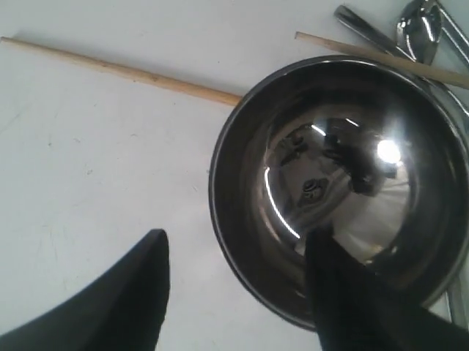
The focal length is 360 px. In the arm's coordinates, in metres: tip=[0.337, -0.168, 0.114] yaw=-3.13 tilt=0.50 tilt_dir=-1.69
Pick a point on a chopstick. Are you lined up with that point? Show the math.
Chopstick: pixel (448, 77)
Where the gripper would land: (230, 243)
Gap right in the picture ≈ 0.140 m
Gap up in the picture ≈ 0.098 m
Picture right, in the arm's axes = (cos(yaw), sin(yaw)) = (cos(-3.13), sin(-3.13)) = (-1.000, -0.012)
Picture up, in the arm's axes = (-sin(yaw), cos(yaw)) = (0.012, -1.000)
Move = gap right × picture right + gap up × picture up = 0.140 × (-1.000, -0.012) + 0.098 × (0.012, -1.000) = (-0.139, -0.100) m
Target = tip + move = (0.337, -0.168) + (-0.139, -0.100) = (0.198, -0.268) m
Length of the move = √((-0.139)² + (-0.100)²) = 0.171 m
Lined up (within 0.02 m)? 0.171 ≥ 0.02, so no
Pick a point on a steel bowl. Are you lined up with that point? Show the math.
Steel bowl: pixel (339, 140)
Where the gripper would land: (230, 243)
Gap right in the picture ≈ 0.057 m
Gap up in the picture ≈ 0.049 m
Picture right, in the arm's axes = (cos(yaw), sin(yaw)) = (cos(-3.13), sin(-3.13)) = (-1.000, -0.012)
Picture up, in the arm's axes = (-sin(yaw), cos(yaw)) = (0.012, -1.000)
Move = gap right × picture right + gap up × picture up = 0.057 × (-1.000, -0.012) + 0.049 × (0.012, -1.000) = (-0.056, -0.050) m
Target = tip + move = (0.337, -0.168) + (-0.056, -0.050) = (0.281, -0.218) m
Length of the move = √((-0.056)² + (-0.050)²) = 0.075 m
Lined up (within 0.02 m)? 0.075 ≥ 0.02, so no
